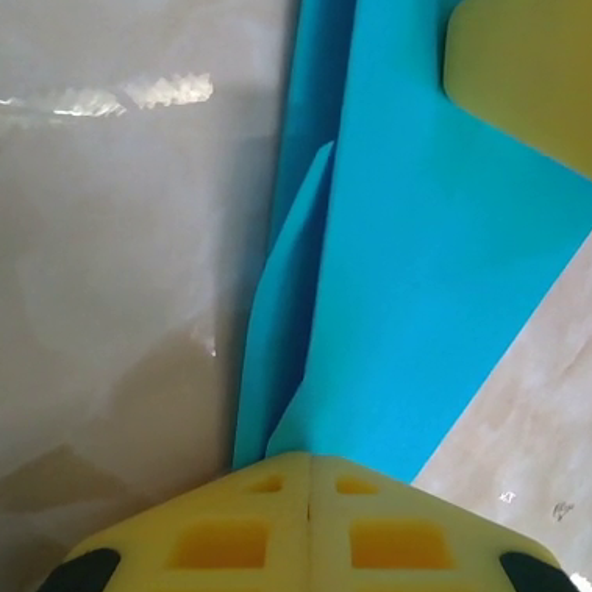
Ignoring sideways offset, the paper plane at (441, 289) is ahead of the fingertips along the approach axis by 2.5cm.
The left/right displacement of the paper plane at (441, 289) relative to the tool tip is 2.3cm right.
In the tool frame, the paper plane at (441, 289)'s up/down displacement from the approach line is 2.1cm up.
